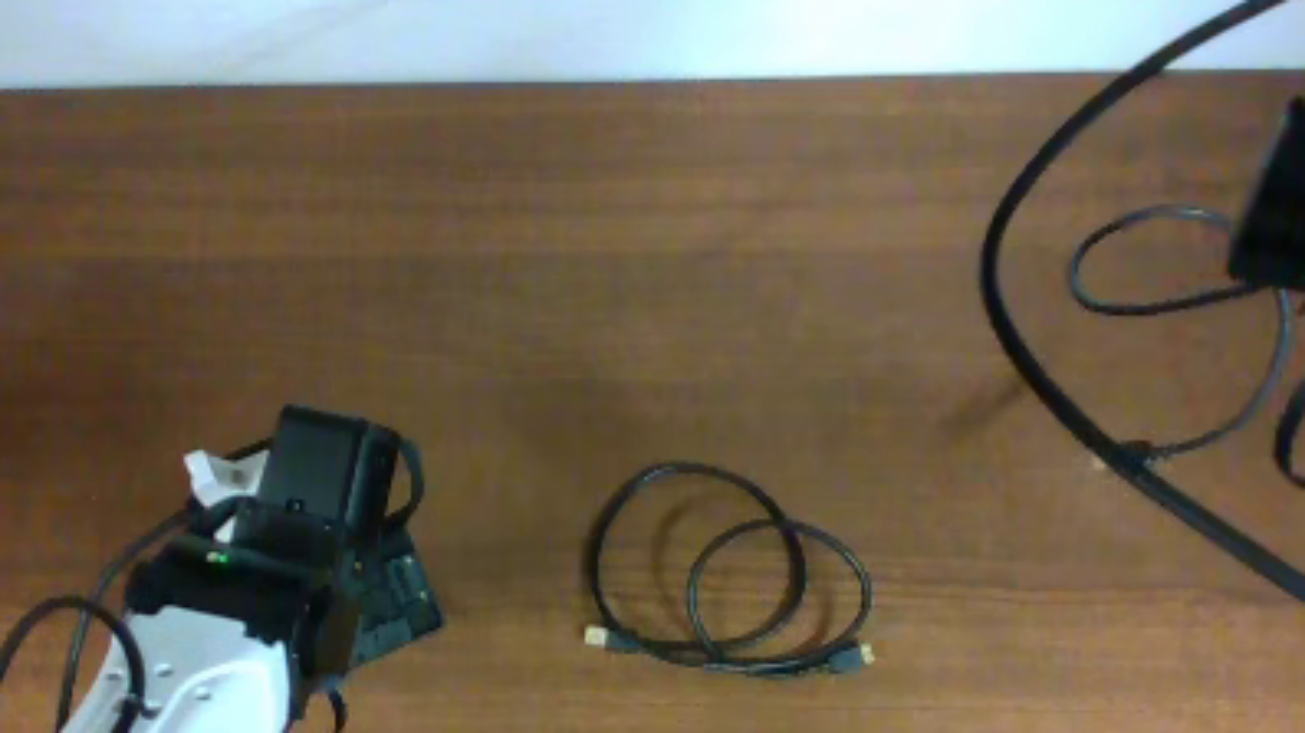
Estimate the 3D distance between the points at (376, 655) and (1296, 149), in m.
0.496
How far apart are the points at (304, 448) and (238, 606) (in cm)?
10.3
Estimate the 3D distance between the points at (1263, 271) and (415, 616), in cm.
46.4
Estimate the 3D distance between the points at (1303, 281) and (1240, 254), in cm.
2.3
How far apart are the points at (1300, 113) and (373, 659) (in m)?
0.504
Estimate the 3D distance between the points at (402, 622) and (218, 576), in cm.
19.6
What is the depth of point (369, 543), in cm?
69.7
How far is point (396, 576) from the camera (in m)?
0.812
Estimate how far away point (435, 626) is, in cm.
81.4
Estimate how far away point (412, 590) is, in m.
0.813
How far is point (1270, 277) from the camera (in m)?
0.509
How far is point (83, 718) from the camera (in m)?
0.534
